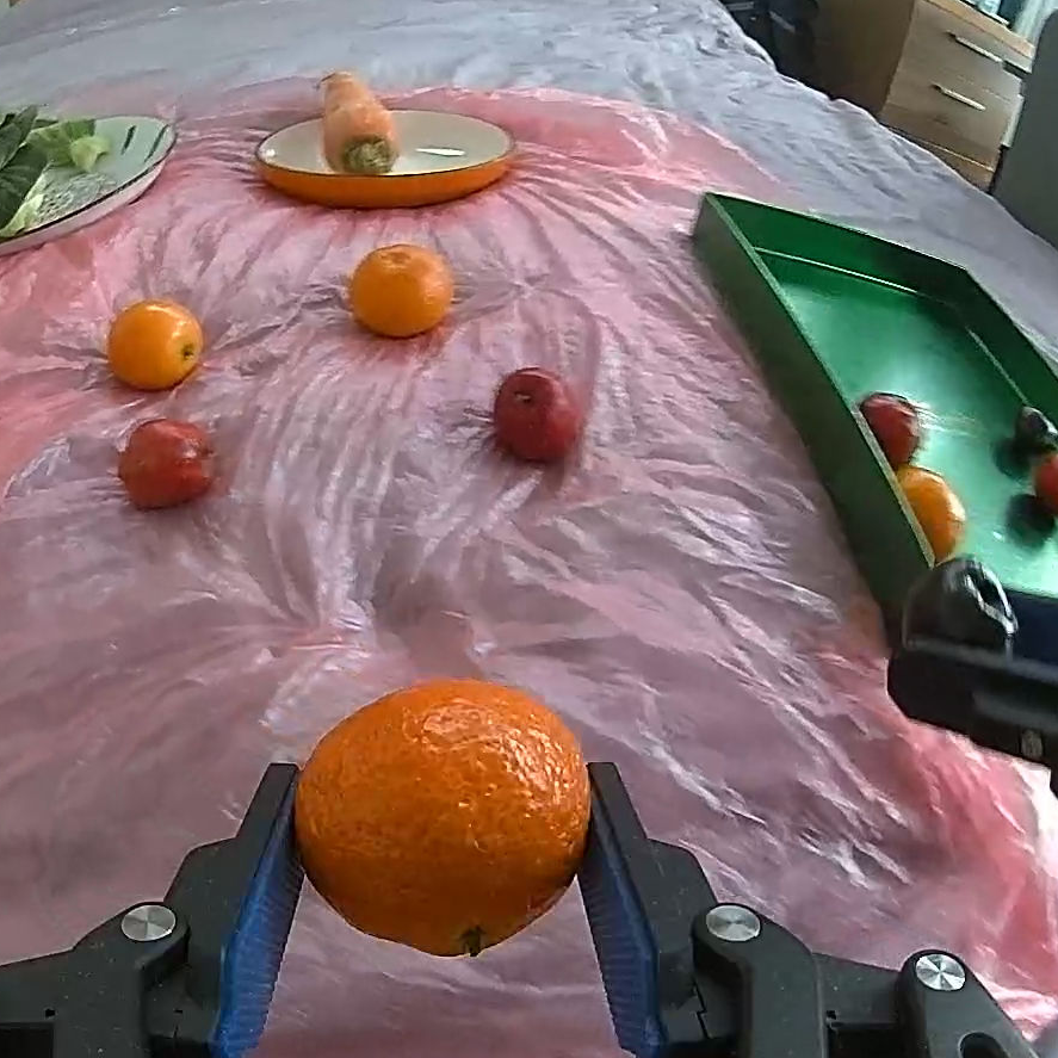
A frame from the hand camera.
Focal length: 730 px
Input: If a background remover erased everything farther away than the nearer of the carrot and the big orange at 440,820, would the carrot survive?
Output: no
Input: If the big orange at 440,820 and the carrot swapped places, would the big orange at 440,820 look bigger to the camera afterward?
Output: no
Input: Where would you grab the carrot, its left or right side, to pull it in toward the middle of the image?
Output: right
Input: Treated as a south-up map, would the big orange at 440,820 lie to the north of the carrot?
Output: yes
